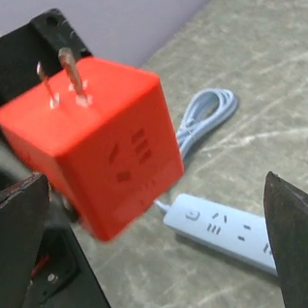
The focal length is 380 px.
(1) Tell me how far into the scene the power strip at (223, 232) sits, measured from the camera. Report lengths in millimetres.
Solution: Roughly 389 mm from the viewpoint.
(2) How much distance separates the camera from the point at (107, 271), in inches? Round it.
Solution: Its depth is about 19 in.
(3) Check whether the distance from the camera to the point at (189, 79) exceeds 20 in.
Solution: yes
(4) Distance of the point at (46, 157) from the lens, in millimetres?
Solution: About 153 mm.
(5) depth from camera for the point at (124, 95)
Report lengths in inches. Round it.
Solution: Maybe 6 in.
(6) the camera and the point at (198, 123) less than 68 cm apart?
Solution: yes
